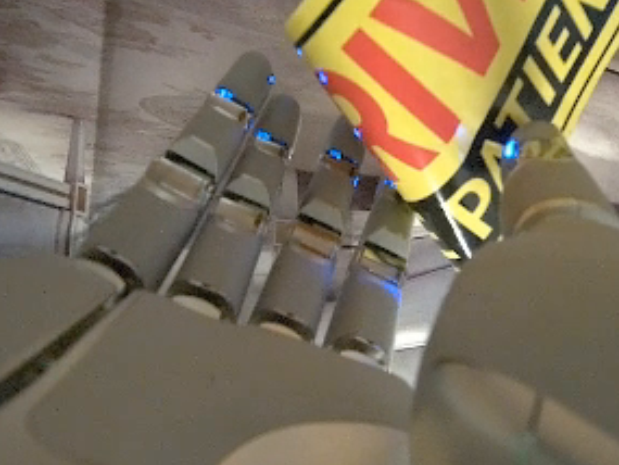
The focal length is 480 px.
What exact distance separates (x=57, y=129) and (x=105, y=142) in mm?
38

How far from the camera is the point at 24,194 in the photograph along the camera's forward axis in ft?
1.297

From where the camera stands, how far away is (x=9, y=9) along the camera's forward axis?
0.369m

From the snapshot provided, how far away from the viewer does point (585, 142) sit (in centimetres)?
62.6

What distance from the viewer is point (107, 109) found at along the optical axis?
1.385ft

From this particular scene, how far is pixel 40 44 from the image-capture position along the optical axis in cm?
38.2

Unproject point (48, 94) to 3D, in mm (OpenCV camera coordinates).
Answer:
(-203, -101, 391)

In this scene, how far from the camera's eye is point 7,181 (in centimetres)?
38.6

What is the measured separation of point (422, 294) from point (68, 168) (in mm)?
404

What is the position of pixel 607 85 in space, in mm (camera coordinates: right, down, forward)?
(411, -187, 625)

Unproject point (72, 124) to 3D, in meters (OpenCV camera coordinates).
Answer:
(-0.192, -0.083, 0.408)

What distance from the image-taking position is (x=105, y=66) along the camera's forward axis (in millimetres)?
416

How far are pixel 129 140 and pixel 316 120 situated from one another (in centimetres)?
17.5

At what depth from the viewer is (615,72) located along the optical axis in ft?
2.069

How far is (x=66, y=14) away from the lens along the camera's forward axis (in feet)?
1.276
